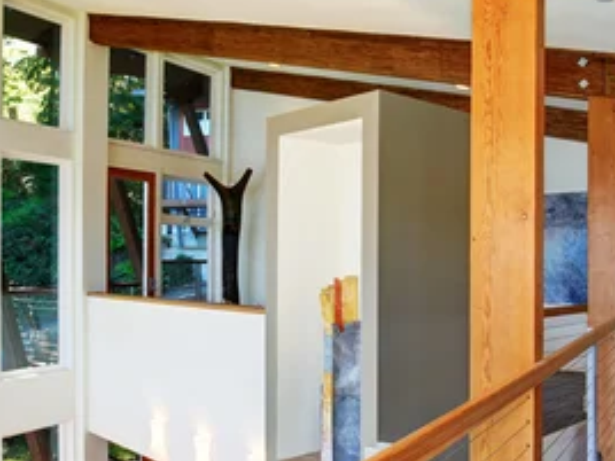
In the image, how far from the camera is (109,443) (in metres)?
7.31

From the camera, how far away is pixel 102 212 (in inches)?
284

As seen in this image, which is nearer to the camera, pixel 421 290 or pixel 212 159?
pixel 421 290

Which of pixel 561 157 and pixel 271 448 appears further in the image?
pixel 561 157

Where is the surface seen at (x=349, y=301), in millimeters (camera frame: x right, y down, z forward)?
(261, 443, 4556)

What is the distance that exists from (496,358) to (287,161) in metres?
2.30

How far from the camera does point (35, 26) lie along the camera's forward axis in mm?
6793

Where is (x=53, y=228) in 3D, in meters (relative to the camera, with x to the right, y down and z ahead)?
(-2.38, -0.01, 6.96)

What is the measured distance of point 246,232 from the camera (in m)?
9.07

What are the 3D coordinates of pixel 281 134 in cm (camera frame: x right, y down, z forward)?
(-16, -60, 465)

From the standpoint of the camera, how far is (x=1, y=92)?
253 inches

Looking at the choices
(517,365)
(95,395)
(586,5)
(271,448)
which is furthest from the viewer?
(95,395)

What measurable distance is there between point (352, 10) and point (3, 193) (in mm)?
3552

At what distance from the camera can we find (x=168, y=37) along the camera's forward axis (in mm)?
6742

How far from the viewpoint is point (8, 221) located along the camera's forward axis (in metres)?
6.51

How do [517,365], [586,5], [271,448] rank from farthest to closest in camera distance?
[271,448]
[586,5]
[517,365]

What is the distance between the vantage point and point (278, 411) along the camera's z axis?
4.75 meters

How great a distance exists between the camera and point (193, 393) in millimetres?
5650

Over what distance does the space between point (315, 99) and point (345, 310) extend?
14.8ft

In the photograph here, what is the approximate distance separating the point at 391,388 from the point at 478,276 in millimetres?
1525

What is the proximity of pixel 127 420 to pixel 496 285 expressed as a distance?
15.1ft

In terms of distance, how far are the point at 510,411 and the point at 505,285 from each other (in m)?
0.47

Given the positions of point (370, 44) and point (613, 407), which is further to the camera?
point (370, 44)
